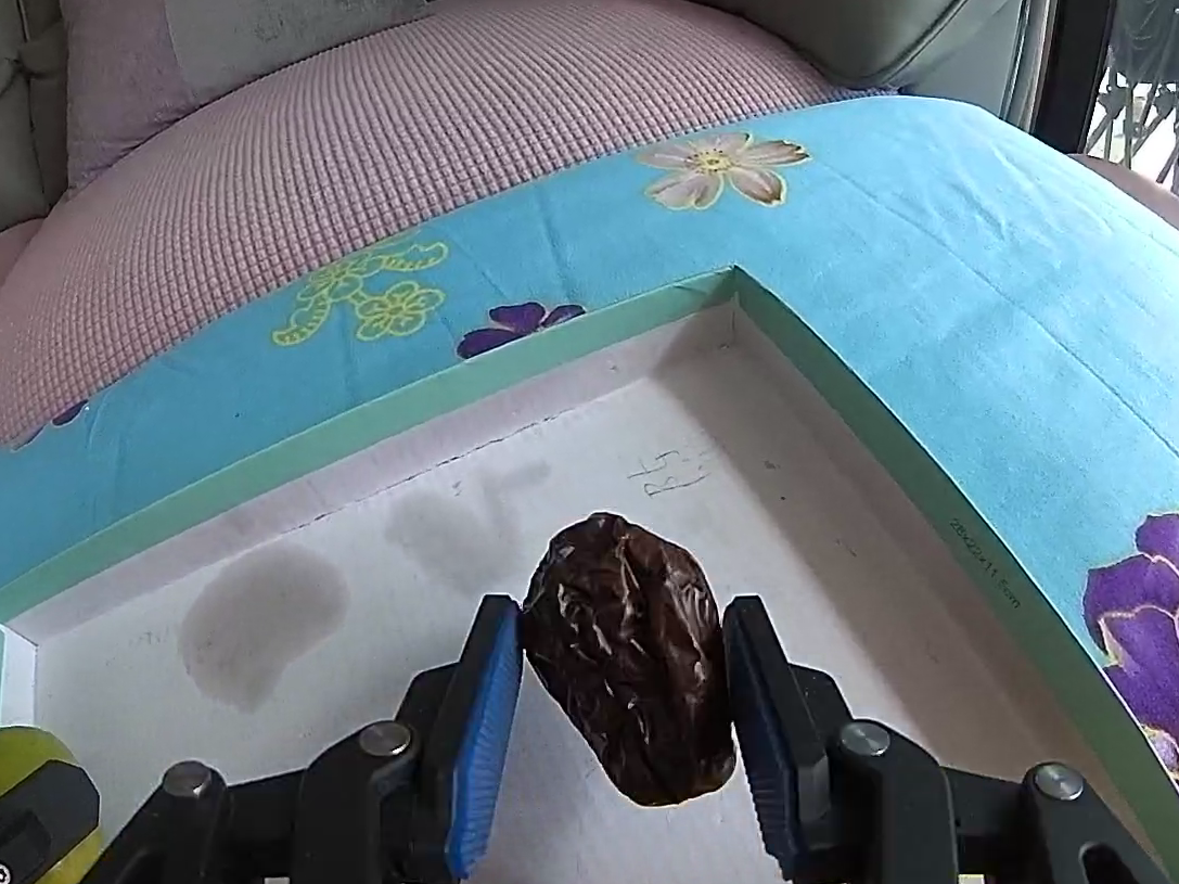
Input: Would you say the large wrinkled date located at 620,620 is wider than 60 mm? Return a boolean.
Output: false
Input: What's the depth to the large wrinkled date located at 620,620?
Output: 107 mm
